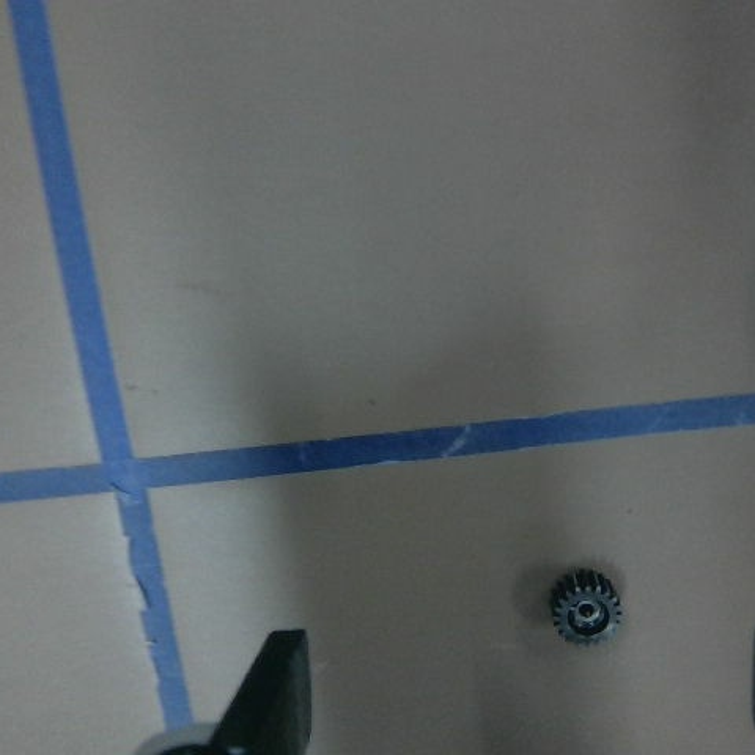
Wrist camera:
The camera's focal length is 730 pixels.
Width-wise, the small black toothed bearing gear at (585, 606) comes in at 0.022 metres.
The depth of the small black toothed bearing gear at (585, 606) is 0.234 metres.
